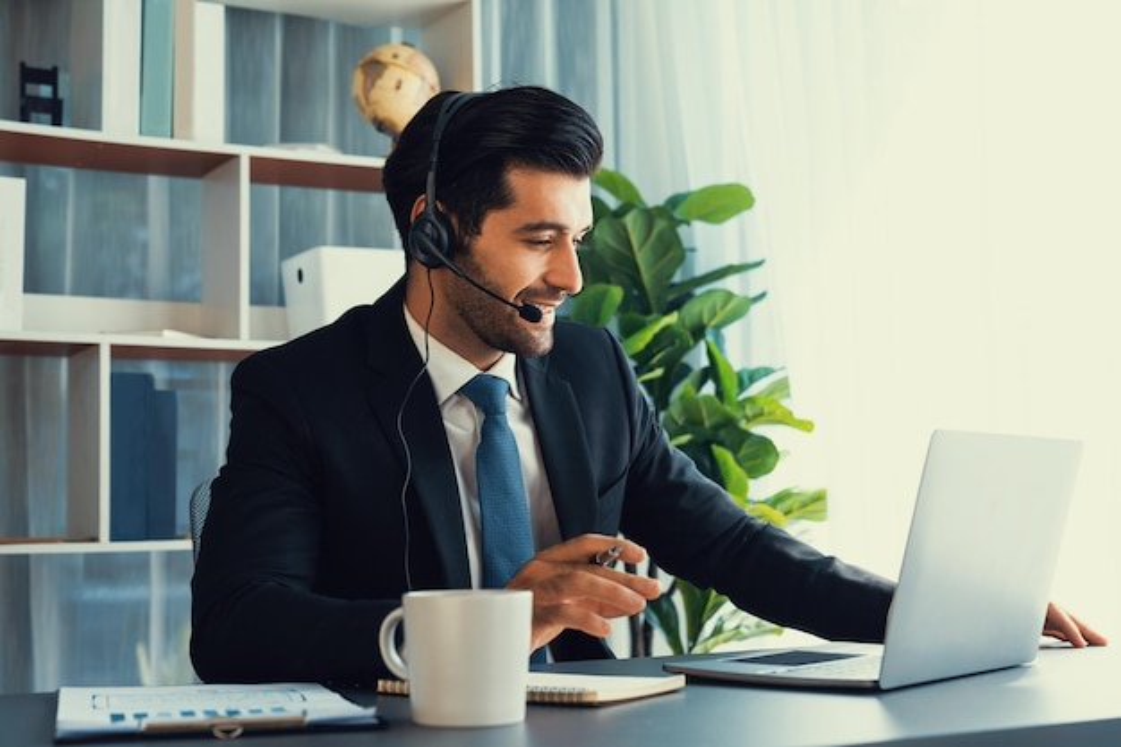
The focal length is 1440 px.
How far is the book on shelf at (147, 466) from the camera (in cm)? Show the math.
Edges: (144, 372), (142, 540)
Physical size ≈ 31.0 cm
Apparent size = √((144 - 142)² + (540 - 372)²) = 168 px
Depth = focal length · physical size / apparent size = 1440 · 31.0 / 168 = 265.7 cm
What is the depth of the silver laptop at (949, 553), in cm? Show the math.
Edges: (667, 668), (1079, 443)
Physical size ≈ 37.8 cm
Apparent size = √((1079 - 667)² + (668 - 443)²) = 469 px
Depth = focal length · physical size / apparent size = 1440 · 37.8 / 469 = 116.1 cm
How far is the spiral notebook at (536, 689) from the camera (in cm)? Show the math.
Edges: (377, 681), (681, 689)
Physical size ≈ 22.7 cm
Apparent size = √((681 - 377)² + (689 - 681)²) = 304 px
Depth = focal length · physical size / apparent size = 1440 · 22.7 / 304 = 107.5 cm
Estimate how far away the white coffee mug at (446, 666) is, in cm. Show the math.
Edges: (379, 652), (531, 652)
Physical size ≈ 9.8 cm
Apparent size = 531 - 379 = 152 px
Depth = focal length · physical size / apparent size = 1440 · 9.8 / 152 = 92.8 cm
